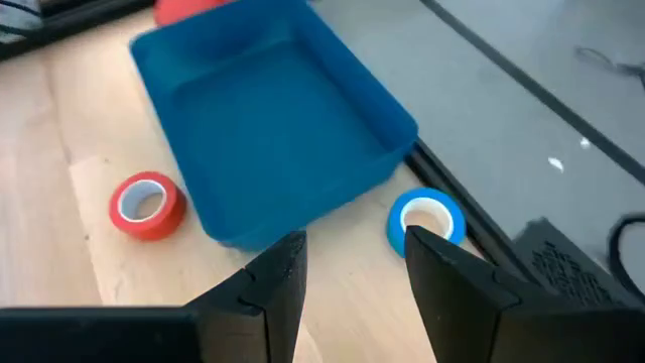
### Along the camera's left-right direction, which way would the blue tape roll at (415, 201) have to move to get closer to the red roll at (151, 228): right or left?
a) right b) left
b) left

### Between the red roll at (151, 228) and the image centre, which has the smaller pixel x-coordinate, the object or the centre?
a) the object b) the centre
a) the object

